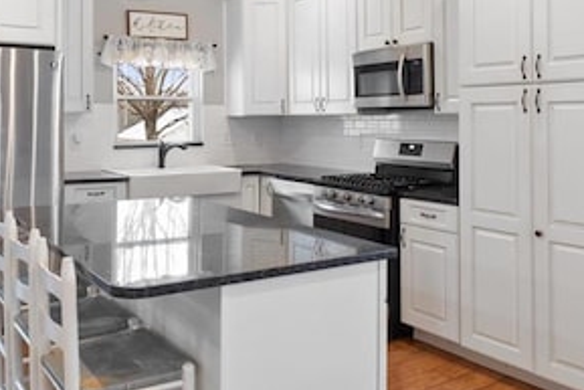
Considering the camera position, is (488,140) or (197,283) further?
(488,140)

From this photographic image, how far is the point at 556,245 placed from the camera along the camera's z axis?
10.0ft

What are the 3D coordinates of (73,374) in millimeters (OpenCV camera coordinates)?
(-586, 476, 1866)

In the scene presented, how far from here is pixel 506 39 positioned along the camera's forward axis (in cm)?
317

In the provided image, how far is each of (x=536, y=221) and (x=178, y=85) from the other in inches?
132

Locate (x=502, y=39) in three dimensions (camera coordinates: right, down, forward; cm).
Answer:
(103, -77, 319)

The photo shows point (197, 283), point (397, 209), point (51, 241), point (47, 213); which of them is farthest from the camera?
point (397, 209)

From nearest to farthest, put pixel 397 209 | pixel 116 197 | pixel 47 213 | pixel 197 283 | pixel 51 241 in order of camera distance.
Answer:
pixel 197 283, pixel 51 241, pixel 47 213, pixel 397 209, pixel 116 197

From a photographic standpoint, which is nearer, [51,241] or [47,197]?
[51,241]

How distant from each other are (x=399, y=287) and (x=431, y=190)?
1.98ft

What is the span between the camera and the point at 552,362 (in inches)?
123

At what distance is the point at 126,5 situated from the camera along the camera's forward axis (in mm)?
5152

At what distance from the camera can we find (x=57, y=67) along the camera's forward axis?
4.17m

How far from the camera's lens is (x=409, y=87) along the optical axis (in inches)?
161

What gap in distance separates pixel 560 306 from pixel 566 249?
10.3 inches

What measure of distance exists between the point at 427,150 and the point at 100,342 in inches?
107

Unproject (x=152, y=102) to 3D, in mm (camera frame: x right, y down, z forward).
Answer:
(-1147, -777, 5456)

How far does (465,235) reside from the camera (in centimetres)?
350

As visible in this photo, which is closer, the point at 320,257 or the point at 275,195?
the point at 320,257

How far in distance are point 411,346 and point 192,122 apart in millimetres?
2721

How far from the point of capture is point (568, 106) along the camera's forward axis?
2936mm

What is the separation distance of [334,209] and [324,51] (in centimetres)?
131

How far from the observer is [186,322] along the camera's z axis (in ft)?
7.06
